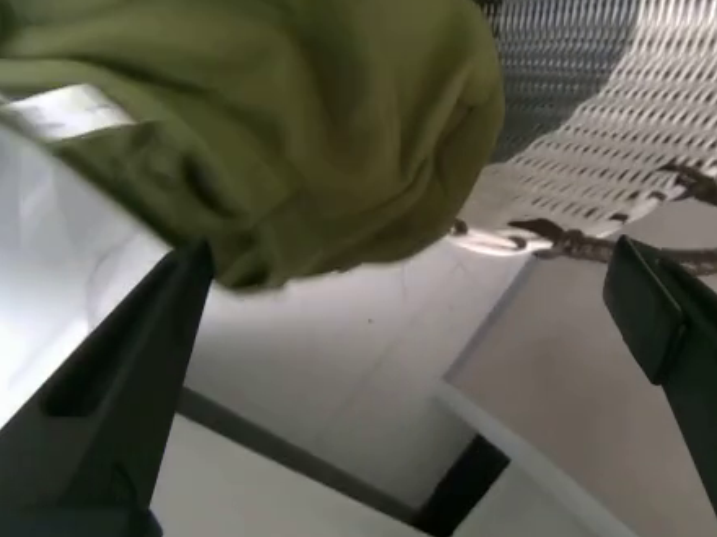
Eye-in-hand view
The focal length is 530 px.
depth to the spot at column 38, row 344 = 0.61 meters.
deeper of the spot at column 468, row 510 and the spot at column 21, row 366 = The spot at column 468, row 510.
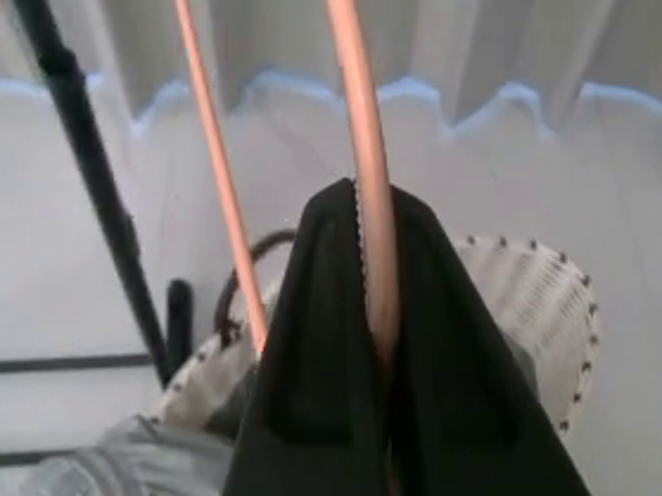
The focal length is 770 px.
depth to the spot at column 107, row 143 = 1.37 meters.
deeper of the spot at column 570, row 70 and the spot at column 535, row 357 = The spot at column 570, row 70.
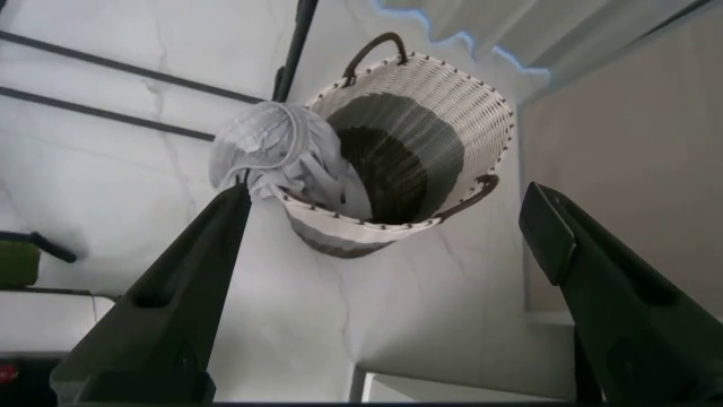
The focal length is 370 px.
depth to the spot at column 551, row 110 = 1.27 meters.
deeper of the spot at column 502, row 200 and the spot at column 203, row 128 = The spot at column 502, row 200.
